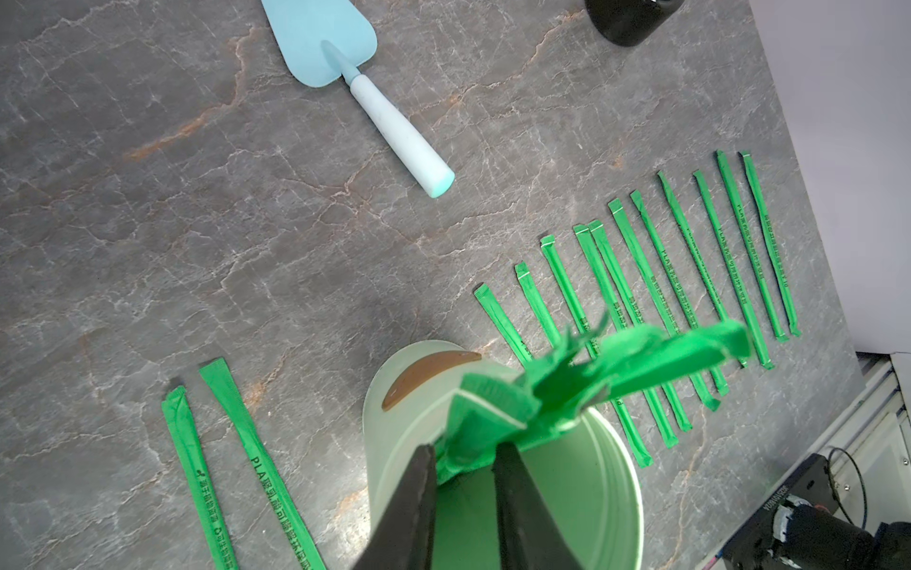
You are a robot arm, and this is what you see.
From the fingertips, how far forward (along the gripper axis) is the blue trowel near 346,59? Use a full sentence.
The forward offset of the blue trowel near 346,59 from the gripper's fingertips along the gripper's axis is 9.2 inches.
In end-effector terms, how much left/right and up/down until the tool tip points at the blue trowel near 346,59? Use a full sentence.
Lining up the fingers on the blue trowel near 346,59 means moving them 3.5 inches left and 4.7 inches up.
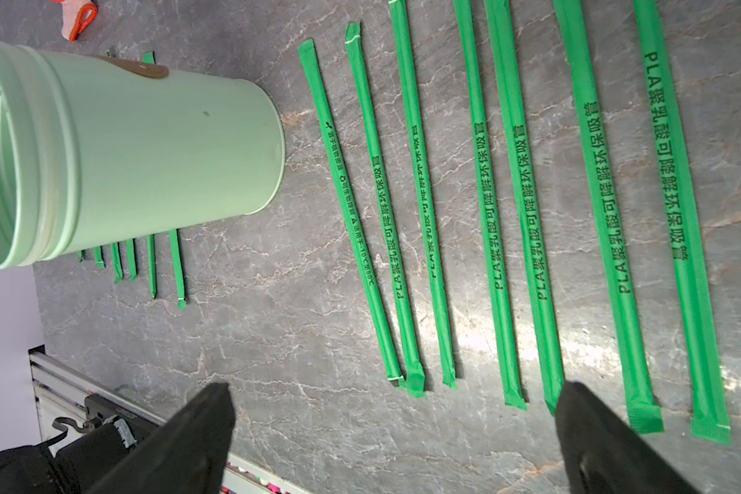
From the fingertips, how far forward (along the gripper axis) is the storage container near 139,144? Use a full sentence.
The forward offset of the storage container near 139,144 from the gripper's fingertips along the gripper's axis is 5.2 inches.
In end-effector terms, how much left/right and up/down until the tool tip points at the storage container near 139,144? Use a full sentence.
Lining up the fingers on the storage container near 139,144 means moving them 5.4 inches left and 0.7 inches up.
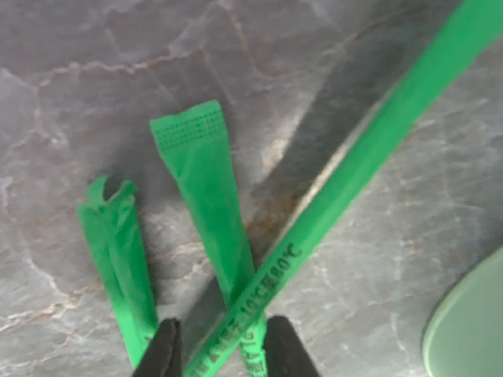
In end-effector terms, how much left/right and up/down until the tool tip points at the crossed straw near 387,135? Use a full sentence.
Lining up the fingers on the crossed straw near 387,135 means moving them 1.4 inches right and 2.2 inches up.
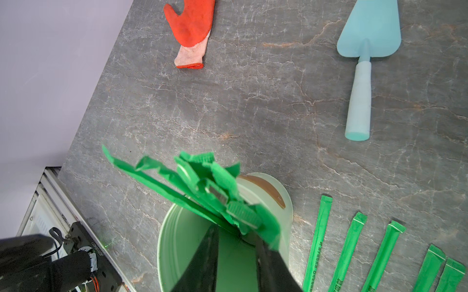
In end-effector terms, how much left/right and up/down until the tool tip points at the loose straws near 317,240? Use a full sentence.
Lining up the fingers on the loose straws near 317,240 means moving them 4.5 inches right and 5.1 inches down.
